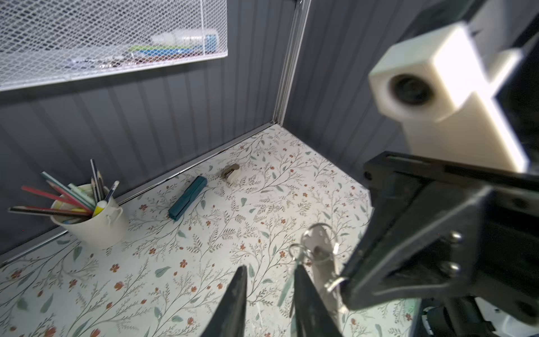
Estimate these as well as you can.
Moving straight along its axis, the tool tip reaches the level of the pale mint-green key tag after twenty centimetres.
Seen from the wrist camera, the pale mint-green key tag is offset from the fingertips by four centimetres to the right.
